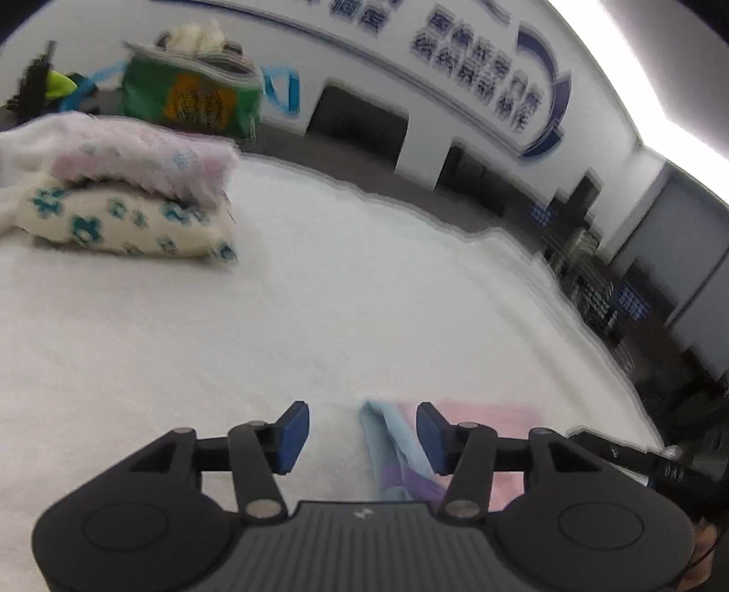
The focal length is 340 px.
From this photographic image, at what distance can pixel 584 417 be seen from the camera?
38.6 cm

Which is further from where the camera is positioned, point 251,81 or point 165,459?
point 251,81

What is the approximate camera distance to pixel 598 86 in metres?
2.216

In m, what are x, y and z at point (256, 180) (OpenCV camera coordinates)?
(-0.151, -0.208, 0.422)

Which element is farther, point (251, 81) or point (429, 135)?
point (429, 135)

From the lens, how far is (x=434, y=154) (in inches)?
102.51

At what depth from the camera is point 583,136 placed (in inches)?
105.03

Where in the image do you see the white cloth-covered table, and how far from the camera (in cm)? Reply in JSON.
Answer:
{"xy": [318, 296], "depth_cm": 30.0}

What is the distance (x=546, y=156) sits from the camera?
2.808 metres

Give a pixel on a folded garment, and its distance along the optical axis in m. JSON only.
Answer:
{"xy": [392, 439], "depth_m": 0.206}

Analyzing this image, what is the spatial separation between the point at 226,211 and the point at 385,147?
1.490 metres

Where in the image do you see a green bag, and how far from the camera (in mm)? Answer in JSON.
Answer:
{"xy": [191, 95], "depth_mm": 415}

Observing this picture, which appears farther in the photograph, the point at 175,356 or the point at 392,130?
the point at 392,130

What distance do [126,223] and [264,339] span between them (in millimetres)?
145

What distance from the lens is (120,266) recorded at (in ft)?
0.682

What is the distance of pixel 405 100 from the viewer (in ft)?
7.196

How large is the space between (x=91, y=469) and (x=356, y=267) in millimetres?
314

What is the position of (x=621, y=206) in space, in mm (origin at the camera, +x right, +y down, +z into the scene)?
(3183, -1543, 3129)

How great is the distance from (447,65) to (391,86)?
1.685 ft

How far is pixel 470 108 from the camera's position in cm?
233.1
